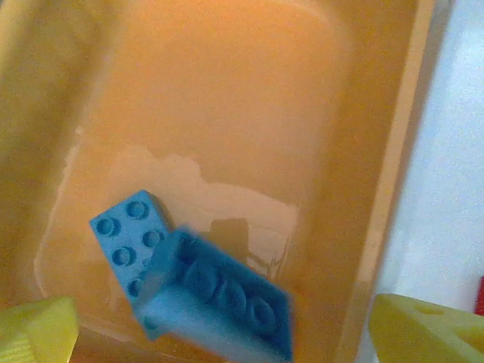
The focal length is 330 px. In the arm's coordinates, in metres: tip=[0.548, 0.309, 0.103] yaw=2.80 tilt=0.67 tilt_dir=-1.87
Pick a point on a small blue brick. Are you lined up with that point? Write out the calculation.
Small blue brick: pixel (129, 230)
Spot straight below the gripper: (224, 300)
Gap right in the image ≈ -0.044 m
Gap up in the image ≈ 0.028 m
Image right, in the arm's axes = (cos(yaw), sin(yaw)) = (cos(2.80), sin(2.80)) = (-0.942, 0.335)
Image up, in the arm's axes = (-sin(yaw), cos(yaw)) = (-0.335, -0.942)
Move = gap right × image right + gap up × image up = -0.044 × (-0.942, 0.335) + 0.028 × (-0.335, -0.942) = (0.032, -0.041) m
New position = tip + move = (0.548, 0.309) + (0.032, -0.041) = (0.580, 0.268) m
Distance to move = √(0.032² + (-0.041)²) = 0.052 m
Lined up (within 0.02 m)? 0.052 ≥ 0.02, so no
